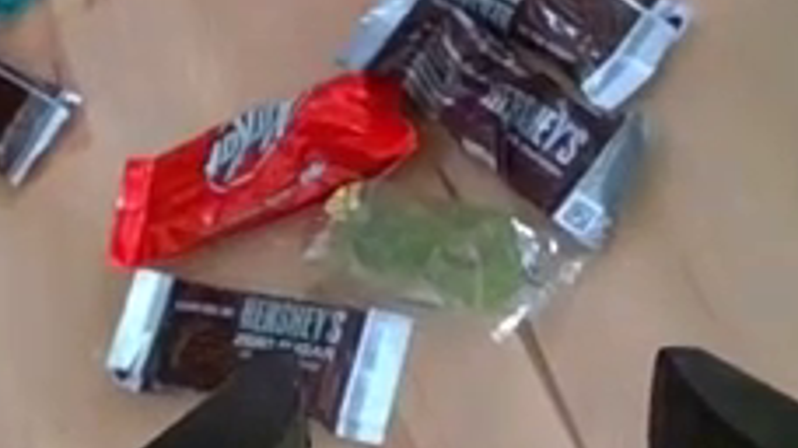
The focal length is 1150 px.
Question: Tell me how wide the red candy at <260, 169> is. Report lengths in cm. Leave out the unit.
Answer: 2.8

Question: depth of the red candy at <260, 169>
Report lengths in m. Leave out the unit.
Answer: 0.287

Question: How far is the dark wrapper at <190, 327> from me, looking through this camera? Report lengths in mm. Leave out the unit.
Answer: 290

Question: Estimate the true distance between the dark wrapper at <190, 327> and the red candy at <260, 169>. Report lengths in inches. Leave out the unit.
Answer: 1.7

